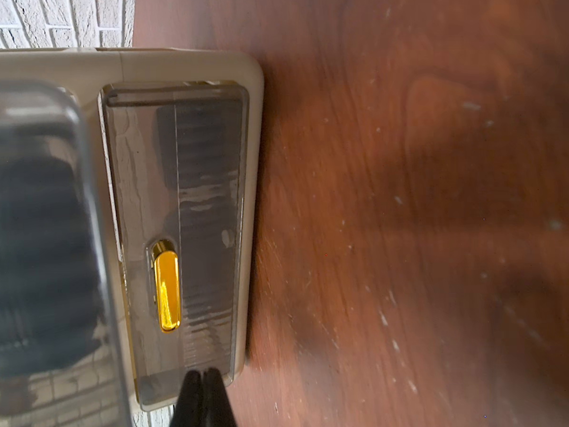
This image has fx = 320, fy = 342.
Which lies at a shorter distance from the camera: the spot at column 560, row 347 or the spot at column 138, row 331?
The spot at column 560, row 347.
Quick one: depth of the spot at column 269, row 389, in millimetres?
200 mm.
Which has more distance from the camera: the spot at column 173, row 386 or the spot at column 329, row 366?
The spot at column 173, row 386.
